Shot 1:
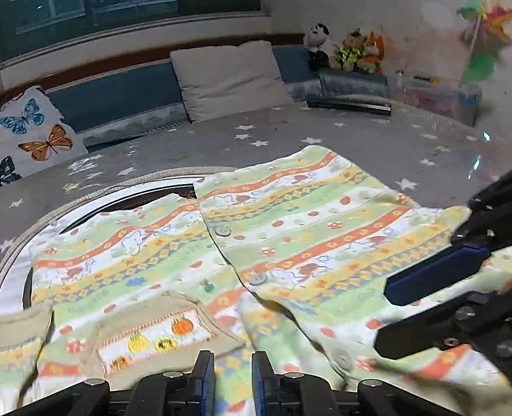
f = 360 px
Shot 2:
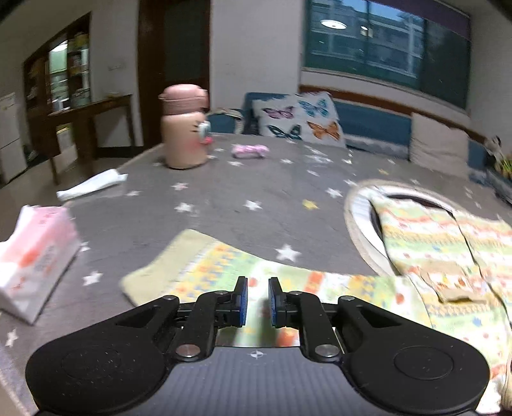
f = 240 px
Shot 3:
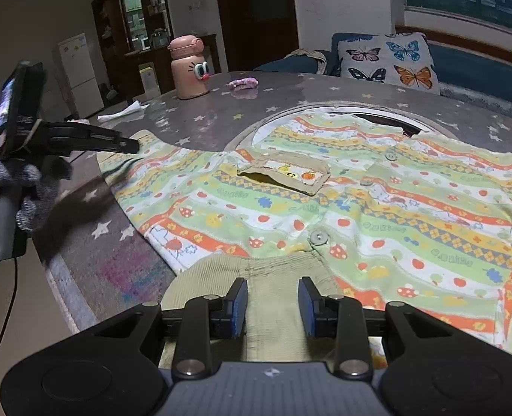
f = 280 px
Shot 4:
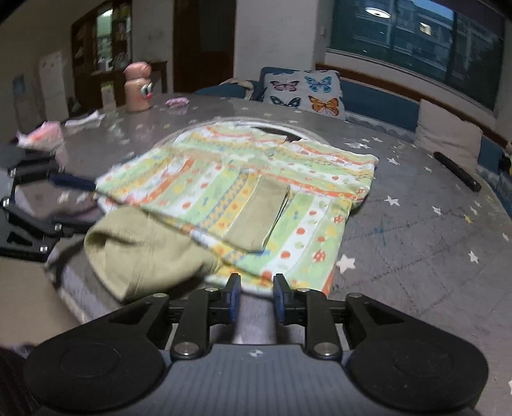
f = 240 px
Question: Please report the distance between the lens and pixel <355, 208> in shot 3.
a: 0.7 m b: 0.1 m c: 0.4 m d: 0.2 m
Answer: d

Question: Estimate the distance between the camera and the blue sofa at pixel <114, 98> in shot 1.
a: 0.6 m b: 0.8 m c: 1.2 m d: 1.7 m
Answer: d

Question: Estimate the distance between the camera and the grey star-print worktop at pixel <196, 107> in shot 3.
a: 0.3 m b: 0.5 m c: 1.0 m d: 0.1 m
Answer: b

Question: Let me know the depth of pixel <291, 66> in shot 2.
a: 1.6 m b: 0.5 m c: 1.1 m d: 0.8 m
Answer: a

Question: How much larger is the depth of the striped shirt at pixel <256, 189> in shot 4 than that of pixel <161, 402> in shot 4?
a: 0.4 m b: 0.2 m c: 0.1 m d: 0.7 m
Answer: b

